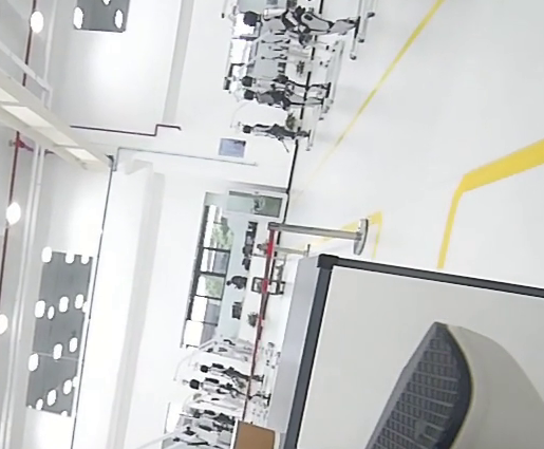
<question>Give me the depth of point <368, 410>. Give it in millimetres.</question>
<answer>Around 912 millimetres</answer>
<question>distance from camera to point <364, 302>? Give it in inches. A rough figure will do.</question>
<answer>Around 37 inches</answer>
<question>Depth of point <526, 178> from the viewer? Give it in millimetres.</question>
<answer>Around 2234 millimetres</answer>
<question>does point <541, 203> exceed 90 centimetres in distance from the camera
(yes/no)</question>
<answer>Yes</answer>
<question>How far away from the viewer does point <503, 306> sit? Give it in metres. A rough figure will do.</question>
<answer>Around 0.94 metres</answer>
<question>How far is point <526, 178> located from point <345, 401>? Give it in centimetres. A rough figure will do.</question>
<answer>Around 162 centimetres</answer>
